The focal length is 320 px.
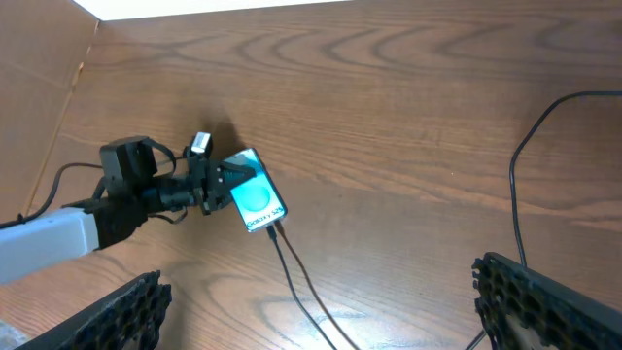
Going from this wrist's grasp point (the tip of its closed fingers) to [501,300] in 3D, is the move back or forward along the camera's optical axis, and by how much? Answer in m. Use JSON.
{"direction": "back", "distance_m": 0.017}

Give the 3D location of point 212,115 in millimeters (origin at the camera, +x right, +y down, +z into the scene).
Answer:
(-196, -119, 646)

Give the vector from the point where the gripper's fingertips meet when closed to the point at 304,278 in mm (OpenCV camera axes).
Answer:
(-5, 131, 403)

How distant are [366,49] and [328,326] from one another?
46.0 cm

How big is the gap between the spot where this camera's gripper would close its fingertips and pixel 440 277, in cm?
39.6

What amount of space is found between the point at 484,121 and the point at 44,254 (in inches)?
23.02

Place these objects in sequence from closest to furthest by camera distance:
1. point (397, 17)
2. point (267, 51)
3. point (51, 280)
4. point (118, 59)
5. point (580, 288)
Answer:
point (580, 288) → point (397, 17) → point (267, 51) → point (51, 280) → point (118, 59)

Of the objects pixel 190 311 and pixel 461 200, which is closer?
pixel 461 200

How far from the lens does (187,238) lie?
59.9cm

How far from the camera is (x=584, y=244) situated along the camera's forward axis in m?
0.382

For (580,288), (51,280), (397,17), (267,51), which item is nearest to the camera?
(580,288)

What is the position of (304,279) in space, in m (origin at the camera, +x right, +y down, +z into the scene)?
(-0.005, 0.167, 0.498)

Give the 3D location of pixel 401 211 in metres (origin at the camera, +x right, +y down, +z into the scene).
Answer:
(0.139, 0.056, 0.469)

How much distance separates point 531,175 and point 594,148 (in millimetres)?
79

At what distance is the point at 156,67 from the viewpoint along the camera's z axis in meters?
0.745

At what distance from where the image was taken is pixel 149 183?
48.9 cm

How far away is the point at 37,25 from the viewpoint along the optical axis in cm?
77.3

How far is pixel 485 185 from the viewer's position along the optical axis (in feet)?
1.431

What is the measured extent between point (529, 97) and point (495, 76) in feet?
0.183

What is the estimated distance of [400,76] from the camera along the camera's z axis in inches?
20.43

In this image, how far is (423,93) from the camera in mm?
498

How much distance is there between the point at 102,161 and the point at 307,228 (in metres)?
0.322

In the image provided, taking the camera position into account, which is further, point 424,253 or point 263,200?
point 263,200

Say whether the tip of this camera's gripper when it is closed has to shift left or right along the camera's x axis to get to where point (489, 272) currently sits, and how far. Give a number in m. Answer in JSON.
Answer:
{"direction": "right", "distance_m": 0.049}

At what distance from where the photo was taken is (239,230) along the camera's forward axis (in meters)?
0.561

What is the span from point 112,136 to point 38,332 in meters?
0.456

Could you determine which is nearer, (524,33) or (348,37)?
(524,33)
